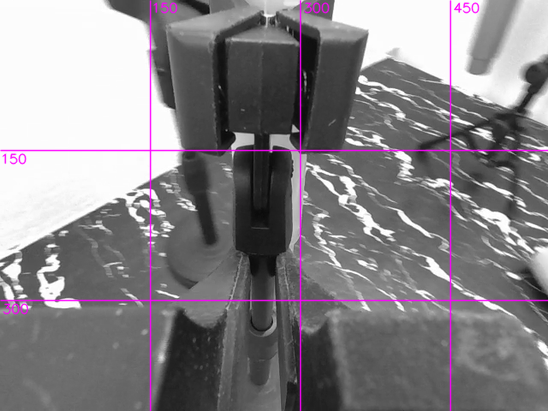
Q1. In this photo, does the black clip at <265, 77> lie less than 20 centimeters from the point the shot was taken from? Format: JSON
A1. {"estimate": true}

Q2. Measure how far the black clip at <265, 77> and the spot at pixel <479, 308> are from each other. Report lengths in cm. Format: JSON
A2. {"estimate_cm": 38.8}

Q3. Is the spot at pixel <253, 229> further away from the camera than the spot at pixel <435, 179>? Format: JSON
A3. {"estimate": false}

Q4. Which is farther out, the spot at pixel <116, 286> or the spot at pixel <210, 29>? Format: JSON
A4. {"estimate": "spot at pixel <116, 286>"}

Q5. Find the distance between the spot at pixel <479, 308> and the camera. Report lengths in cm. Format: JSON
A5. {"estimate_cm": 35.4}

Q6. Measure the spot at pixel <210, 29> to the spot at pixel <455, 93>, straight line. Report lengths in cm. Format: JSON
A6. {"estimate_cm": 68.4}

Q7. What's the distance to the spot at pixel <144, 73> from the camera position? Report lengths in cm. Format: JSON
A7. {"estimate_cm": 38.5}

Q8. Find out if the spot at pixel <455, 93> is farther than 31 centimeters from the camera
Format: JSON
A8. {"estimate": true}

